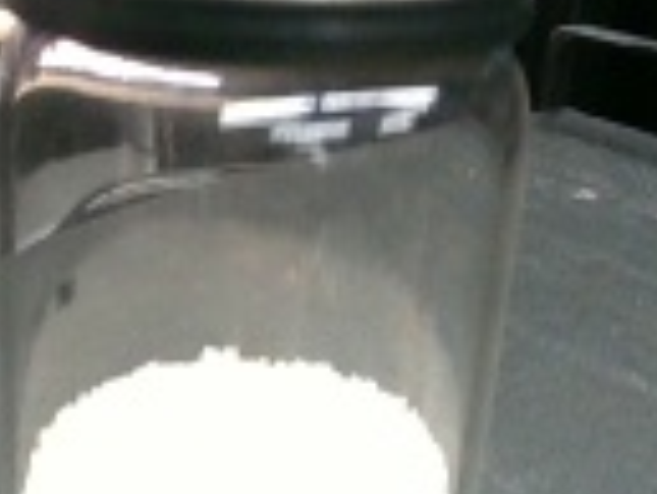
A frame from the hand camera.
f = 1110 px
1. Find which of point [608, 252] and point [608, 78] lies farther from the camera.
Point [608, 78]
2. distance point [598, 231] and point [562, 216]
Approx. 1.1 cm
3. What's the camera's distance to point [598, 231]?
Approx. 30.6 cm
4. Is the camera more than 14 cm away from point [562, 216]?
Yes
